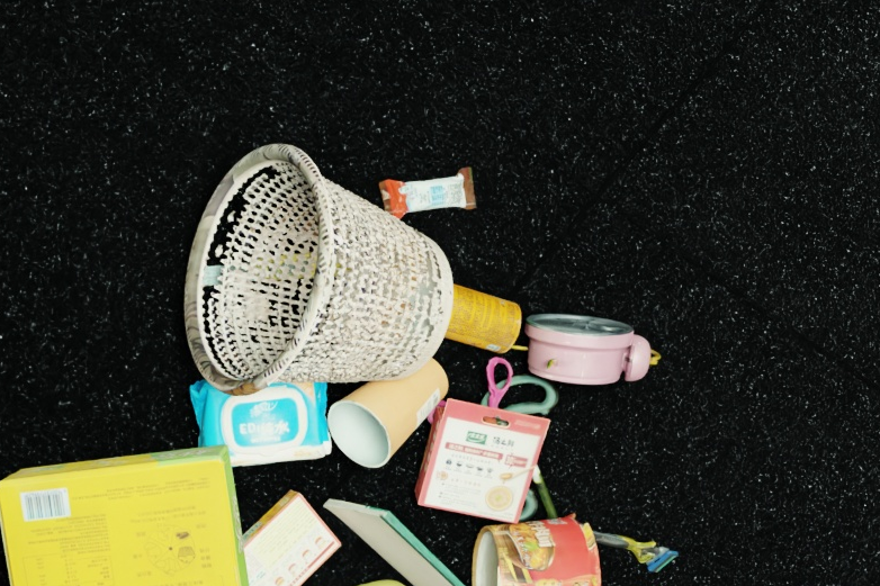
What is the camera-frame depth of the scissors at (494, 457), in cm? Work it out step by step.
Opposite edges: (518, 376), (494, 520)
True size across the line of sight ≈ 16.5 cm
Size in the image = √((518 - 494)² + (520 - 376)²) = 146 px
Focal length ≈ 1030 px
Distance = focal length · true size / size in the image = 1030 · 16.5 / 146 = 116.4 cm
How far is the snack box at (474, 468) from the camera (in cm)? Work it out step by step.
Opposite edges: (425, 449), (533, 472)
True size across the line of sight ≈ 11.8 cm
Size in the image = √((533 - 425)² + (472 - 449)²) = 110 px
Distance = focal length · true size / size in the image = 1030 · 11.8 / 110 = 110.5 cm
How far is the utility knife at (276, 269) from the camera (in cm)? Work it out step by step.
Opposite edges: (201, 275), (335, 261)
True size across the line of sight ≈ 13.9 cm
Size in the image = √((335 - 201)² + (275 - 261)²) = 135 px
Distance = focal length · true size / size in the image = 1030 · 13.9 / 135 = 106.1 cm
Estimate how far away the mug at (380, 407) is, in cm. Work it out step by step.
Opposite edges: (337, 446), (447, 376)
True size across the line of sight ≈ 13.5 cm
Size in the image = √((447 - 337)² + (446 - 376)²) = 130 px
Distance = focal length · true size / size in the image = 1030 · 13.5 / 130 = 107.0 cm
